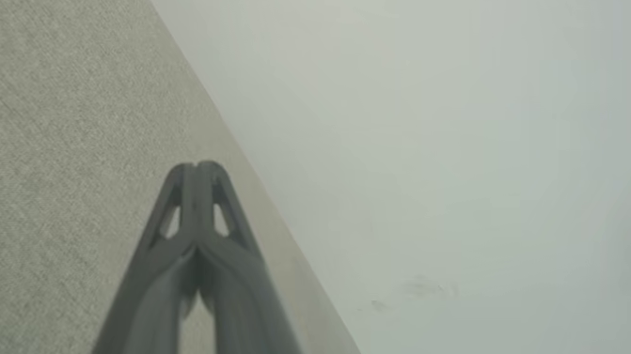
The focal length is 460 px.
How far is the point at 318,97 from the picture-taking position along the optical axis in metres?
0.688

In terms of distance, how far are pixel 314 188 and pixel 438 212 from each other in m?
0.215

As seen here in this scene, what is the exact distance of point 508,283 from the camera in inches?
37.55

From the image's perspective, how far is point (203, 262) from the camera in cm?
7.7

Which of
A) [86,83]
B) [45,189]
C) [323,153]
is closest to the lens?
[45,189]

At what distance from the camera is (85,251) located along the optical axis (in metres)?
0.206

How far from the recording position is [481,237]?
877 mm

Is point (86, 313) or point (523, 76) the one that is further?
point (523, 76)

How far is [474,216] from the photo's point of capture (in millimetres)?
847

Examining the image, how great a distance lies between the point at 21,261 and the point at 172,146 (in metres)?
0.157

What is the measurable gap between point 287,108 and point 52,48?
0.484 meters

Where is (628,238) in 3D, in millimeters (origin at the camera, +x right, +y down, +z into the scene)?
(530, 104, 899)

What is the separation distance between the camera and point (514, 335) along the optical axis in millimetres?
1052

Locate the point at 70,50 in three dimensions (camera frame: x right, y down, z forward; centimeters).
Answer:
(-13.9, -7.3, 23.7)

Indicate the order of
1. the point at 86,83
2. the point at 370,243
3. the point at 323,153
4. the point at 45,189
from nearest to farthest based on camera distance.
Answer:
1. the point at 45,189
2. the point at 86,83
3. the point at 323,153
4. the point at 370,243

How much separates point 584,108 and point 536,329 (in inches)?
20.15

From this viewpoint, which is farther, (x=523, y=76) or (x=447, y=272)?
(x=447, y=272)

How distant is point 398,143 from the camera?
746 mm

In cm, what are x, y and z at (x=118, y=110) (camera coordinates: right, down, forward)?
(-12.1, -4.1, 26.5)

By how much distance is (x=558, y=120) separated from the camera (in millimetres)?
748

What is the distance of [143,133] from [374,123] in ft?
1.589

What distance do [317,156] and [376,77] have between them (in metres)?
0.157

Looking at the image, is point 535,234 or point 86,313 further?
point 535,234
